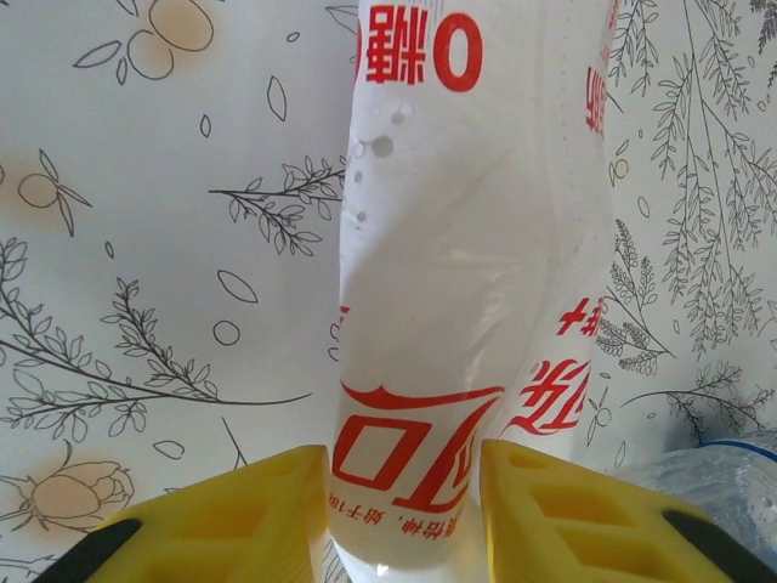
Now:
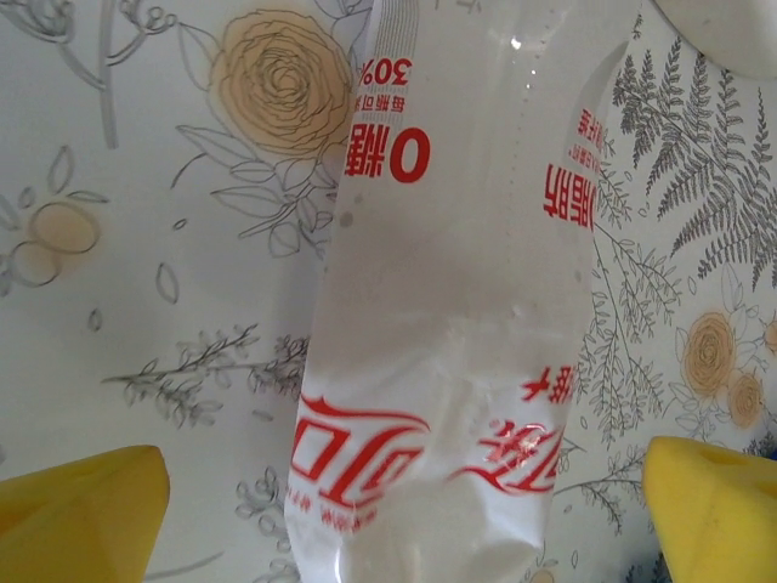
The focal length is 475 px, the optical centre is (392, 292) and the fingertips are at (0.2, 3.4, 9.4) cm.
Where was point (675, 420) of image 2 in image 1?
[769, 342]
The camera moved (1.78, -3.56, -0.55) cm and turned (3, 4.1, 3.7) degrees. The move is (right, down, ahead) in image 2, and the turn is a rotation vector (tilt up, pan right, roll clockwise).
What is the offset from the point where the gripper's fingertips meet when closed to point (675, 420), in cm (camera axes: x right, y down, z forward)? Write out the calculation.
In image 1: (769, 342)
Lens distortion: small
With the camera's turn undone = (769, 342) rotated by (-3, -4.1, -3.7) degrees = (721, 342)
Parallax in y = 342 - 420 = -78 px
Pixels from centre = 342 - 292 = 50 px
Depth = (focal length · move down - pixels from centre · move ahead) / parallax = (475 · (-3.56) - 50 · (-0.55)) / (-78) = (-1691 - (-27.5)) / (-78) = -1663.5 / (-78) = 21.3 cm
Right of the camera ≈ 12.9 cm
Down from the camera ≈ 5.8 cm
From the fingertips = (right, down, depth) - fingertips = (12.9, 5.8, 21.3) - (0.2, 3.4, 9.4) = (12.7, 2.4, 11.9) cm
Between the fingers? no
